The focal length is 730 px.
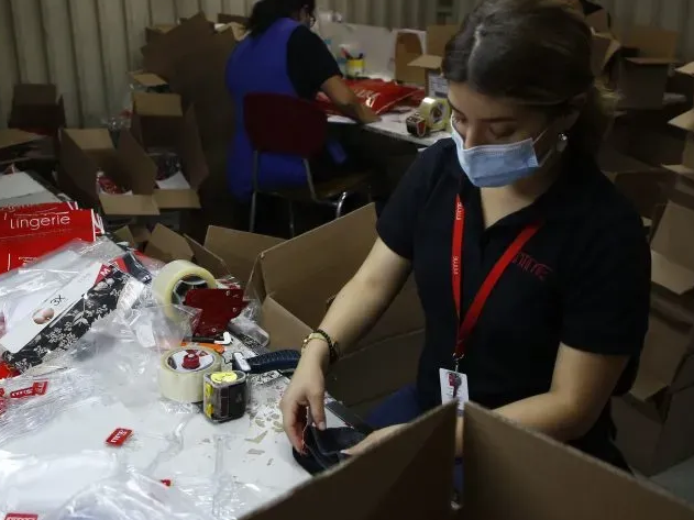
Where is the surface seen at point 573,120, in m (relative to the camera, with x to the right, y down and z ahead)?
(0.35, -0.22, 1.16)

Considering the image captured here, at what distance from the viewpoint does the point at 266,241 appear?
6.54 ft

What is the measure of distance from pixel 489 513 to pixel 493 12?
0.74 m

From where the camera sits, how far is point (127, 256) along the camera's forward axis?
1.67 m

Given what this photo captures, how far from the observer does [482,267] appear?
126 cm

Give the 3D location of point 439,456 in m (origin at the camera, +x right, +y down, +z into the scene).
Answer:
(0.08, 0.18, 0.69)

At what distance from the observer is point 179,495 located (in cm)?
102

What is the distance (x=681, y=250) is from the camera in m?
2.20

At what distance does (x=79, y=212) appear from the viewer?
200cm

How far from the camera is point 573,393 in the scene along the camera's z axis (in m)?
1.17

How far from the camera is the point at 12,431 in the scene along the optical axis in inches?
44.9

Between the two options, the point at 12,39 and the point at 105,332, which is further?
the point at 12,39

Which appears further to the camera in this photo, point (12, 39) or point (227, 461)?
point (12, 39)

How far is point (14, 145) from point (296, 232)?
1.35 meters

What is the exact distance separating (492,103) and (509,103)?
26 millimetres

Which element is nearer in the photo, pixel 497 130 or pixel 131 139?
pixel 497 130

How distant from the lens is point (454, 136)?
4.01 feet

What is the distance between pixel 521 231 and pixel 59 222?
129 cm

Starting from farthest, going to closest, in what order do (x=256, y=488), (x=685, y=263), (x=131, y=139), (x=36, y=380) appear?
(x=131, y=139), (x=685, y=263), (x=36, y=380), (x=256, y=488)

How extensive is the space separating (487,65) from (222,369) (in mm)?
653

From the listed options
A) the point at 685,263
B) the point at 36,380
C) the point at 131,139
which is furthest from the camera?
the point at 131,139

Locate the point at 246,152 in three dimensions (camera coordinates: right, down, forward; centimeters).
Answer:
(-44, -47, 318)

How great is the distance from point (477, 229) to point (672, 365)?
125 centimetres
